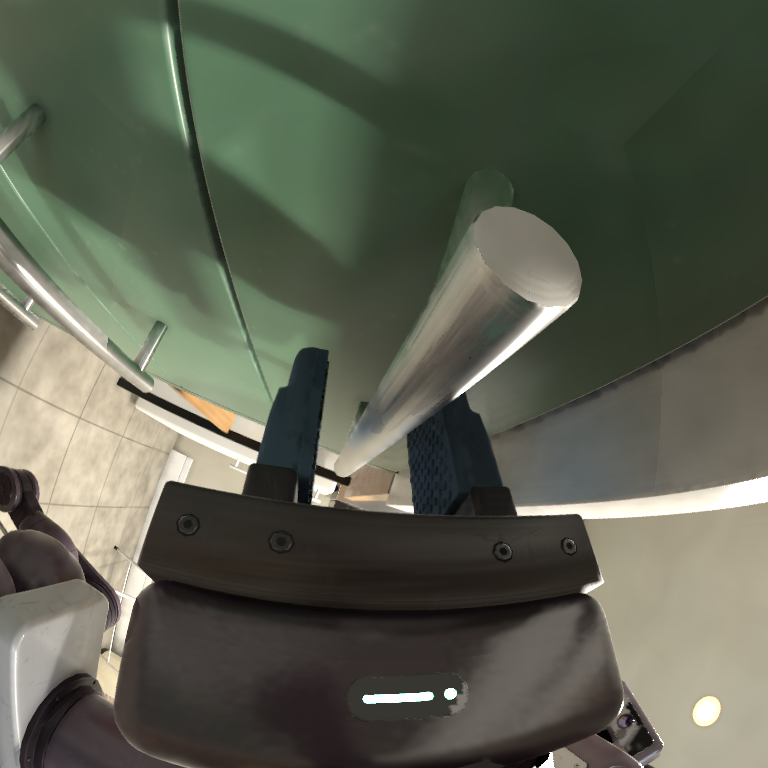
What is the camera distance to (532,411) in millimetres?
146

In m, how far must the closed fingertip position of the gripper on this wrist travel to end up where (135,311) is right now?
0.183

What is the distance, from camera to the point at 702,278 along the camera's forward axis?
0.178 ft

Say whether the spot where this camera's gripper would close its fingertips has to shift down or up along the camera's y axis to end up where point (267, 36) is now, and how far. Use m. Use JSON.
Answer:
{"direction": "up", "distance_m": 0.067}

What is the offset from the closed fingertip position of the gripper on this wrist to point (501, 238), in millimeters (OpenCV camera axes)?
(15, -18, -104)

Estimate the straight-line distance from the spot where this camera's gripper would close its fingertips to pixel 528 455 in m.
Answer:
0.080

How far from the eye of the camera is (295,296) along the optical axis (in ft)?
0.401

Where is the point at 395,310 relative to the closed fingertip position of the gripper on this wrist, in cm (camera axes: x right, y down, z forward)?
(0.8, -2.9, -1.9)

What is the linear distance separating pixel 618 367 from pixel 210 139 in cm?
13.3

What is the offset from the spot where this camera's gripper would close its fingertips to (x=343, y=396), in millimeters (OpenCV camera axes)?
(-20, 2, 79)

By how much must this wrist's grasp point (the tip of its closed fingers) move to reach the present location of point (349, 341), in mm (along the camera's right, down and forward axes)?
(-9, -22, 11)

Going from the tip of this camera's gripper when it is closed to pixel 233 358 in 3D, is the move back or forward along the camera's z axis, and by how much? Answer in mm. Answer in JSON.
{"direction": "forward", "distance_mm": 82}

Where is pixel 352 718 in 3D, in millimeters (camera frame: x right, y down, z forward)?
(-5, 49, 35)

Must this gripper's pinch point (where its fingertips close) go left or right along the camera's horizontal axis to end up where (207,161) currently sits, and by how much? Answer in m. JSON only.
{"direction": "left", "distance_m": 0.041}

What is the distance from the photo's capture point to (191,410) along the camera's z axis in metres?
1.116

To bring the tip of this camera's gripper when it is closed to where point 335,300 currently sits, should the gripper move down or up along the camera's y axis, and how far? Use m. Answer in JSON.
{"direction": "up", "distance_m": 0.033}

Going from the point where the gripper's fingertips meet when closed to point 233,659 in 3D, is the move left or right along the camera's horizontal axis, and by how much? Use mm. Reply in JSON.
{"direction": "left", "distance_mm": 18}

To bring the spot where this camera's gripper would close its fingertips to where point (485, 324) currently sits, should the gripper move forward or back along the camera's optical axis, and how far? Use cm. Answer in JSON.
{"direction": "back", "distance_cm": 10.0}

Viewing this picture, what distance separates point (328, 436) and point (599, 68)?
0.338 metres

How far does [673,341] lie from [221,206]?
5.31 inches
